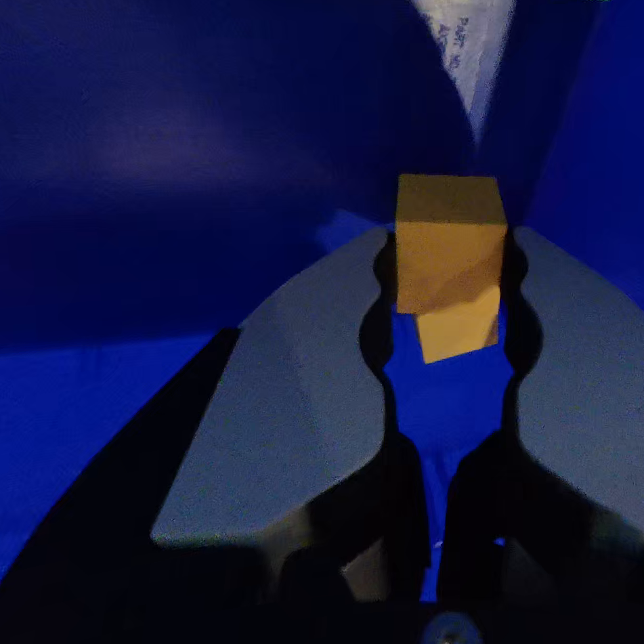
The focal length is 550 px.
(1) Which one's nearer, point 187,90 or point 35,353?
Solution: point 187,90
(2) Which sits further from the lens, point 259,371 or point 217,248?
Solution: point 217,248
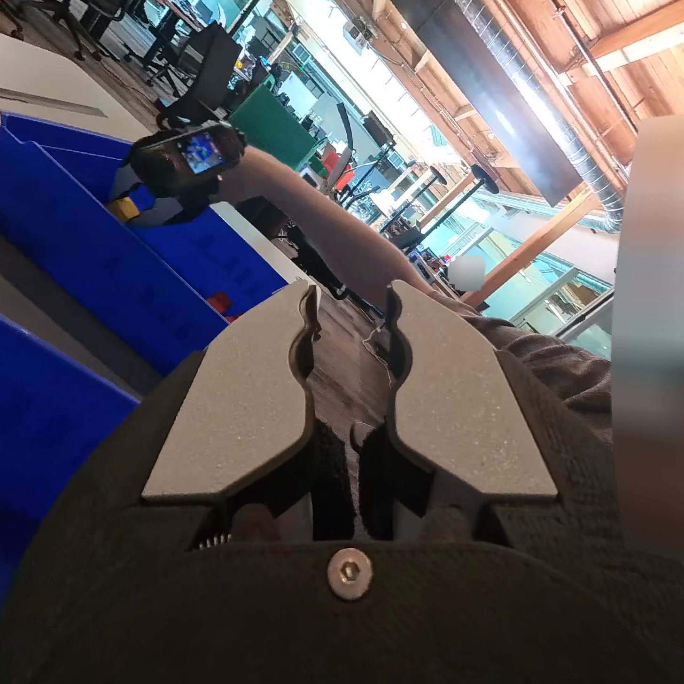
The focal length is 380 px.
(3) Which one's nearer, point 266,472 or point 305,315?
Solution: point 266,472
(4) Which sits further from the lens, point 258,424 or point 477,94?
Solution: point 477,94
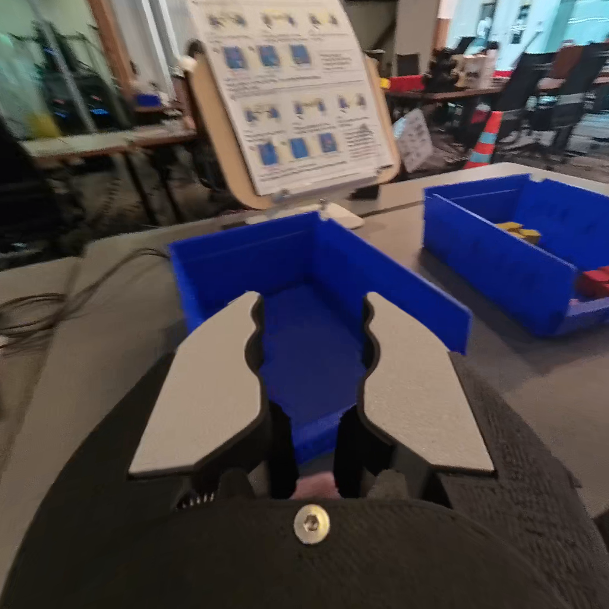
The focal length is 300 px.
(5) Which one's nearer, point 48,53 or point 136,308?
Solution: point 136,308
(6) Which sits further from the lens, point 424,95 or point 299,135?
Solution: point 424,95
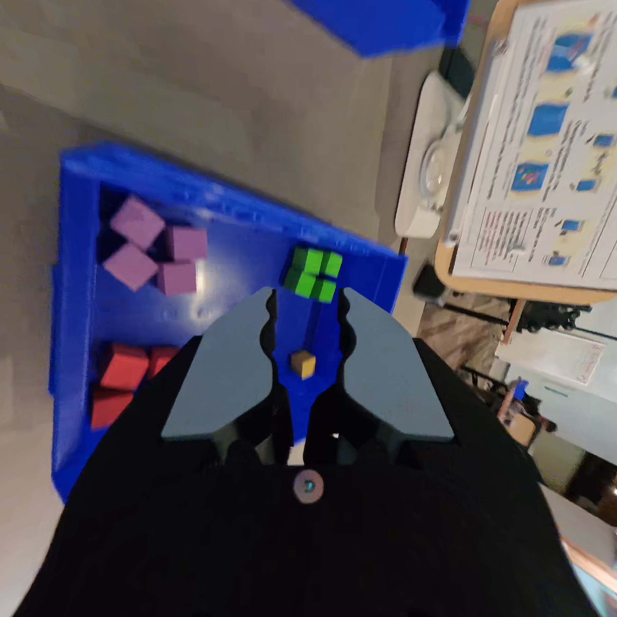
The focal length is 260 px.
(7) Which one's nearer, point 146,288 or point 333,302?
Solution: point 146,288
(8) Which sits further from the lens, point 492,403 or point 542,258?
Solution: point 492,403
